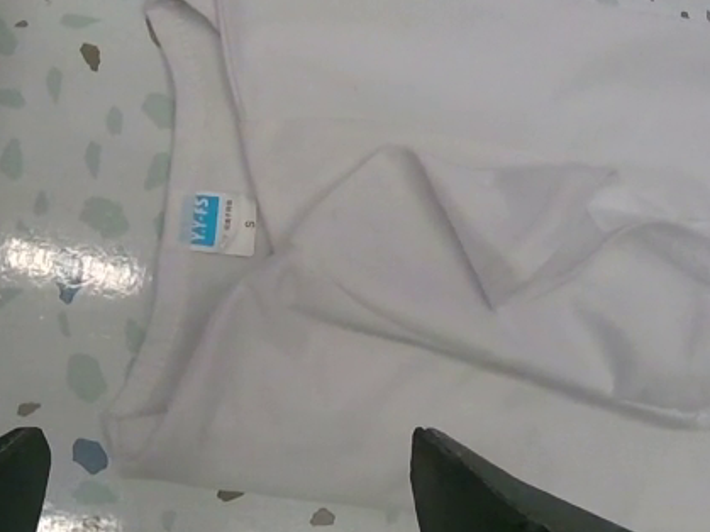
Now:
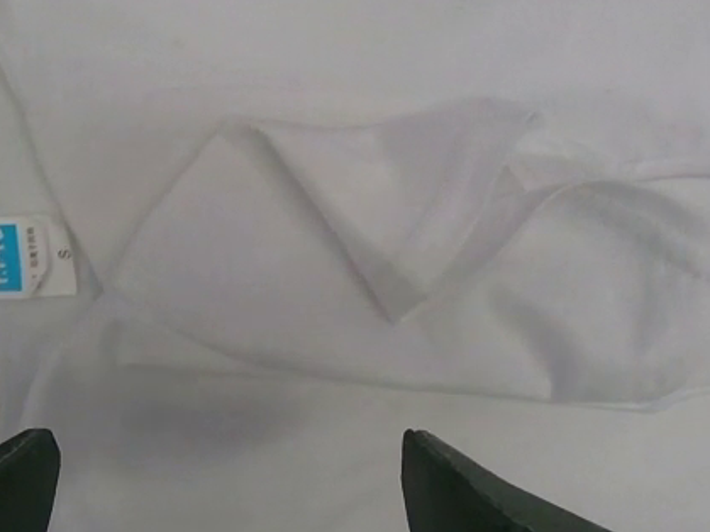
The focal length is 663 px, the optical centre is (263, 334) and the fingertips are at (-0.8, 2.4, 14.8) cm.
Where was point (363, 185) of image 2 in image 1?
[484, 204]
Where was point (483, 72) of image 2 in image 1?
[575, 139]
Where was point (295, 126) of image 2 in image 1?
[437, 156]
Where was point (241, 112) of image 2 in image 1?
[396, 142]
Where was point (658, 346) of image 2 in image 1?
[703, 357]
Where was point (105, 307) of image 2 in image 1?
[274, 266]
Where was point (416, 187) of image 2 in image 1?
[521, 211]
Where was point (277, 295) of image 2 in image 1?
[408, 274]
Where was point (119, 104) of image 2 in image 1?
[308, 123]
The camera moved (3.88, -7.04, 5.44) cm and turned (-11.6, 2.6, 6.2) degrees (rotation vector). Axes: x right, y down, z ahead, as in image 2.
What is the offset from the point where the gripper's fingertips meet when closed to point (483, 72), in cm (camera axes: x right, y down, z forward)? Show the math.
Match in image 1: (575, 139)
Lens distortion: small
With the camera's turn undone = (575, 139) rotated by (11.6, -2.6, -6.2) degrees = (533, -47)
Disparity in y = -47 - 72 = -119 px
Pixels from centre = -47 - 334 = -381 px
Depth = (focal length * move down - pixels from centre * move ahead) / disparity = (663 * (-7.04) - (-381) * 5.44) / (-119) = (-4667.52 - (-2072.64)) / (-119) = -2594.88 / (-119) = 21.8 cm
Right of the camera = (x - centre x) * depth / focal length = (483 - 263) * 21.8 / 663 = 7.2 cm
Down from the camera = (y - centre y) * depth / focal length = (72 - 334) * 21.8 / 663 = -8.6 cm
From the fingertips = (right, down, depth) - fingertips = (7.2, -8.6, 21.8) - (-0.8, 2.4, 14.8) = (8.0, -11.0, 7.0) cm
Between the fingers? no
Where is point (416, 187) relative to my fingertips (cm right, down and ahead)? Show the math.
Match in image 1: (521, 211)
Lens distortion: small
With the camera's turn undone = (521, 211) rotated by (11.6, -2.6, -6.2) degrees = (479, 41)
Disparity in y = 41 - 187 = -146 px
Pixels from centre = 41 - 334 = -293 px
Depth = (focal length * move down - pixels from centre * move ahead) / disparity = (663 * (-7.04) - (-293) * 5.44) / (-146) = (-4667.52 - (-1593.92)) / (-146) = -3073.6 / (-146) = 21.1 cm
Right of the camera = (x - centre x) * depth / focal length = (416 - 263) * 21.1 / 663 = 4.9 cm
Down from the camera = (y - centre y) * depth / focal length = (187 - 334) * 21.1 / 663 = -4.7 cm
From the fingertips = (right, down, depth) - fingertips = (4.9, -4.7, 21.1) - (-0.8, 2.4, 14.8) = (5.7, -7.1, 6.3) cm
Between the fingers? no
